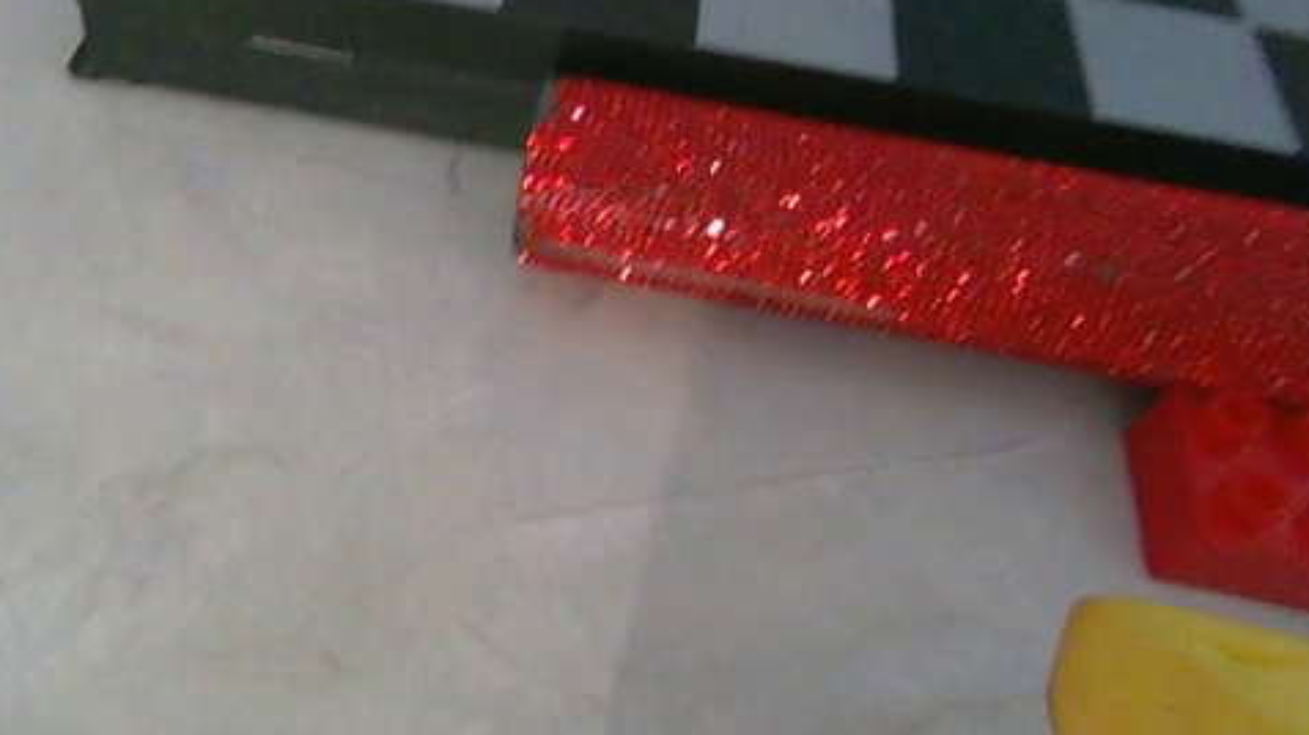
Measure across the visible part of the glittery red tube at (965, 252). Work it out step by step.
Real size ≈ 3.5 cm
Opposite edges: (950, 342), (983, 156)
Apparent size = √((983 − 950)² + (342 − 156)²) = 189 px
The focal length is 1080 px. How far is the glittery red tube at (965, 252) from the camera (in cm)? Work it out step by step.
Depth = focal length × real size ÷ apparent size = 1080 × 3.5 ÷ 189 = 20.0 cm
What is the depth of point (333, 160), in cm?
24.2
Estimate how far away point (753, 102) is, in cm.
21.6
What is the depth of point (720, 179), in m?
0.196
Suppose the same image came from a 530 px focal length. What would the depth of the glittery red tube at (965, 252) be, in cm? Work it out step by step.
Depth = focal length × real size ÷ apparent size = 530 × 3.5 ÷ 189 = 9.8 cm
